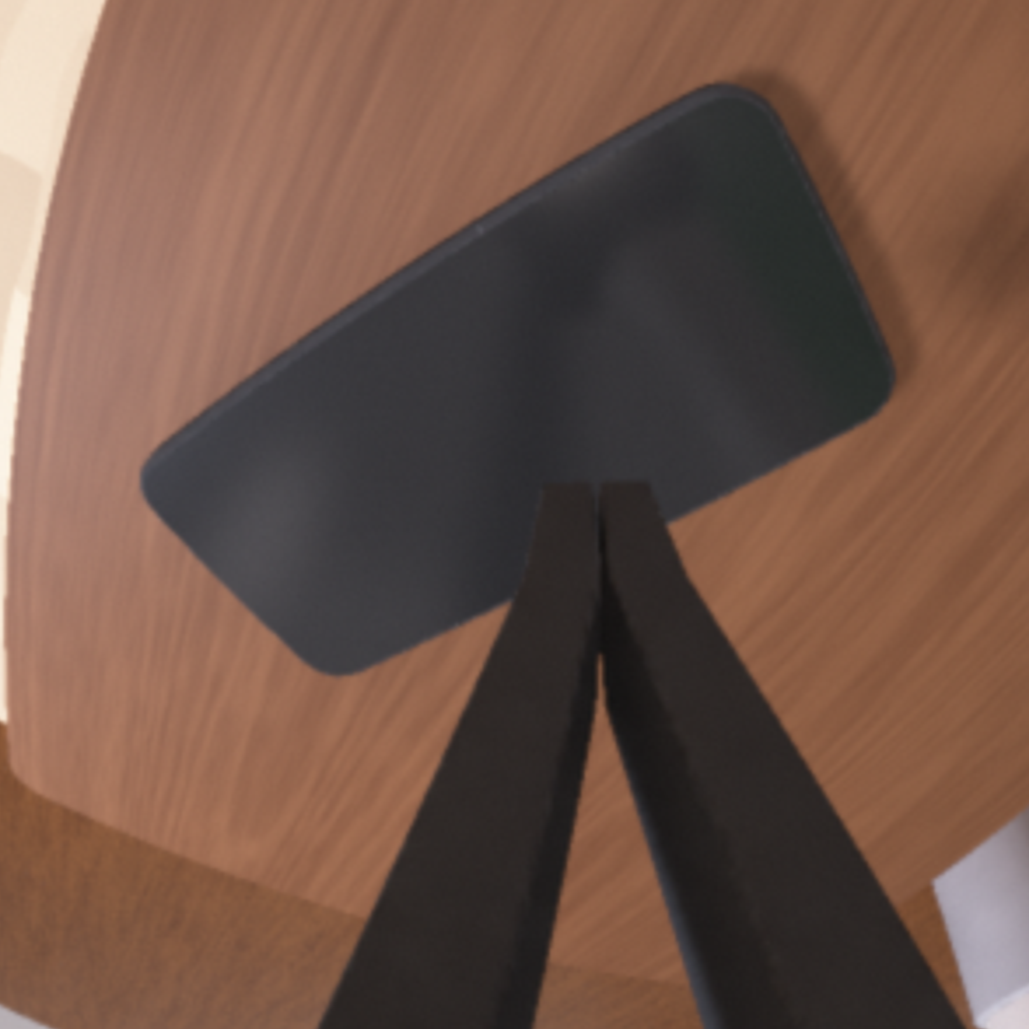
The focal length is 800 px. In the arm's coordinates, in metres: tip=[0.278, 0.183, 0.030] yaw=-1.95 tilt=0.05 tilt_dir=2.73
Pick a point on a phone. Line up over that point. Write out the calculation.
Phone: pixel (526, 376)
Where the gripper would land: (581, 371)
Error right in the image: about -0.010 m
Error up in the image: about -0.001 m
Image right, in the arm's axes = (cos(yaw), sin(yaw)) = (cos(-1.95), sin(-1.95)) = (-0.370, -0.929)
Image up, in the arm's axes = (-sin(yaw), cos(yaw)) = (0.929, -0.370)
Move = error right * image right + error up * image up = -0.010 * (-0.370, -0.929) + (-0.001) * (0.929, -0.370) = (0.003, 0.010) m
Target = tip + move = (0.278, 0.183) + (0.003, 0.010) = (0.281, 0.193) m
Length of the move = sqrt(0.003^2 + 0.010^2) = 0.010 m
Lined up already (within 0.02 m)? 0.010 < 0.02, so yes
